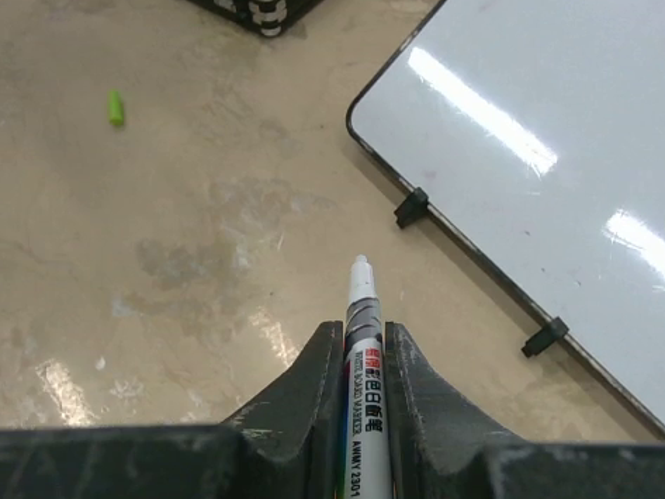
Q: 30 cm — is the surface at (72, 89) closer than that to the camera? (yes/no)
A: No.
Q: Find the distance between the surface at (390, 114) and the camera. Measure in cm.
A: It's 49 cm away.
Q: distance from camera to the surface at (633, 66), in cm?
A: Its depth is about 40 cm.
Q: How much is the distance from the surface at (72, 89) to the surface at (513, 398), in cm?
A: Around 52 cm.
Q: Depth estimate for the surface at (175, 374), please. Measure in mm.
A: The depth is 418 mm.
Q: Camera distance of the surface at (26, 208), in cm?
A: The depth is 51 cm.
